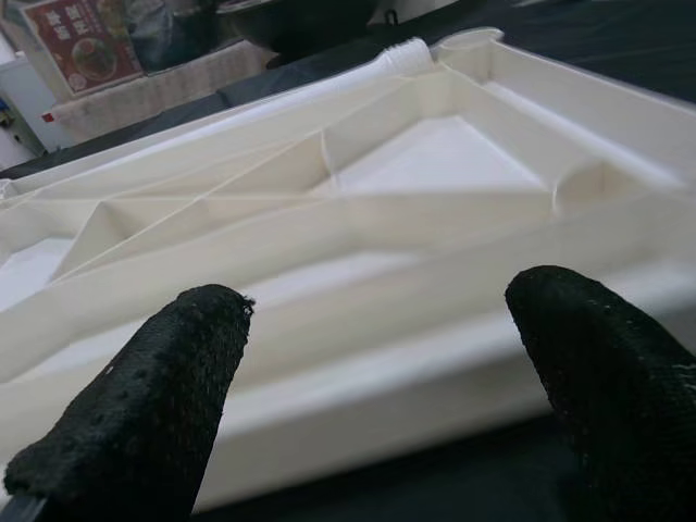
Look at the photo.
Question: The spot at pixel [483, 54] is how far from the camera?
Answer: 34.1 cm

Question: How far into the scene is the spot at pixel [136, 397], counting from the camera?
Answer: 6.2 cm

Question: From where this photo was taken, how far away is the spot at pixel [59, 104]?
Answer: 93.1 cm

